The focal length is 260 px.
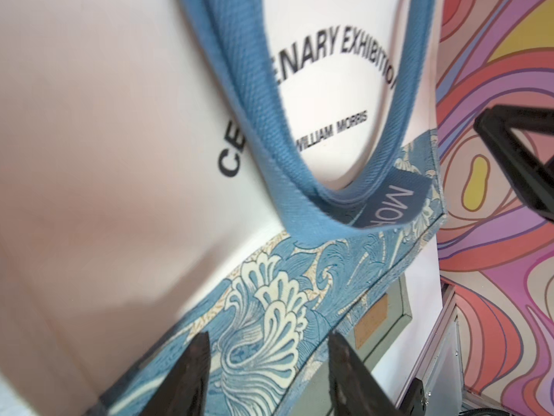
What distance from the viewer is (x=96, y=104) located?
6.6 cm

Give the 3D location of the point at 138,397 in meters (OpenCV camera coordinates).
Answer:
(-0.058, 0.073, 0.106)

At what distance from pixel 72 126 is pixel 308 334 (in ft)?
0.529

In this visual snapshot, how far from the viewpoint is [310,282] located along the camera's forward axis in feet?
0.557

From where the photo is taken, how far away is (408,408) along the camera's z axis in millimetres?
392

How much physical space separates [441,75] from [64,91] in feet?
1.689

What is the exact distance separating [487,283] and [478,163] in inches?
8.75

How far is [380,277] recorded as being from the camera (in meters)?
0.228

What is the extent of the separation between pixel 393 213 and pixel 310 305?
0.265 feet

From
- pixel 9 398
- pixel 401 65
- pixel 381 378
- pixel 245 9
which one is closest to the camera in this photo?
pixel 245 9

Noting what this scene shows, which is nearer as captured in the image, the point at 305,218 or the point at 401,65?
the point at 305,218

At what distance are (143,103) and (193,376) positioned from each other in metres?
0.076

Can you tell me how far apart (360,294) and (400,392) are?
0.292m

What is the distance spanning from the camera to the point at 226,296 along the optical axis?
0.129 metres

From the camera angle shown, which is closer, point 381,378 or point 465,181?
point 381,378

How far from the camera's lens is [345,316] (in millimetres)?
196

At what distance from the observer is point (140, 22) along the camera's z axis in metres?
0.068

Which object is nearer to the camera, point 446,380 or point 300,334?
point 300,334

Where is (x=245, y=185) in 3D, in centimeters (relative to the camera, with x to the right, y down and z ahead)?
(-1.5, -1.0, 11.9)

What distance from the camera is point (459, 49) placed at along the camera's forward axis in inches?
15.62

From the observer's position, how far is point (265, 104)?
95 millimetres

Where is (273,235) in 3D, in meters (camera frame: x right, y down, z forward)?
(-0.002, 0.014, 0.143)

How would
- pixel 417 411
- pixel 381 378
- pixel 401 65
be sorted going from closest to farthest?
pixel 401 65
pixel 381 378
pixel 417 411
